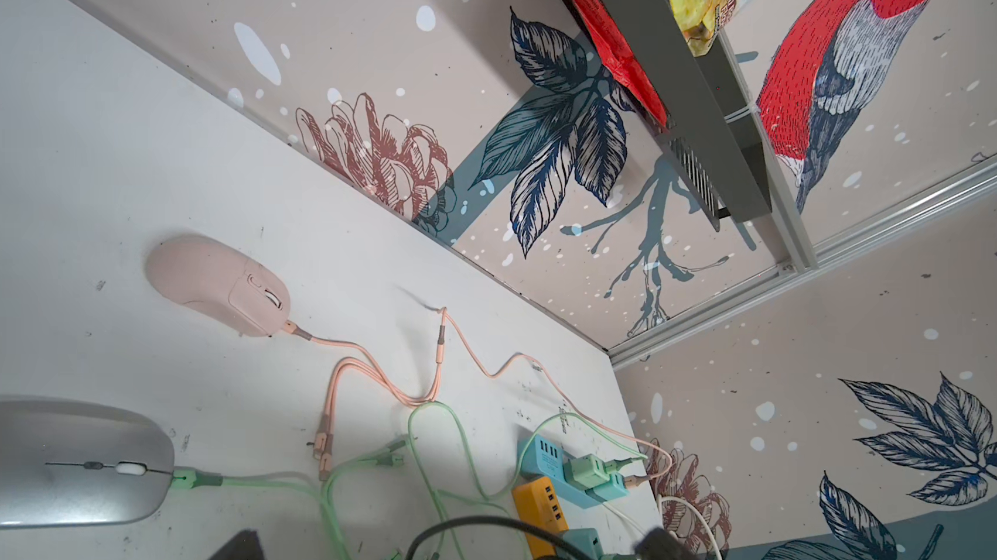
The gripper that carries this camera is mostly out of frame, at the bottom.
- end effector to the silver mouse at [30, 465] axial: 95 mm.
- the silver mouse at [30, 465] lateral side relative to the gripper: Left.
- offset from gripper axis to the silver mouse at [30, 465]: Left: 227 mm, down: 73 mm.
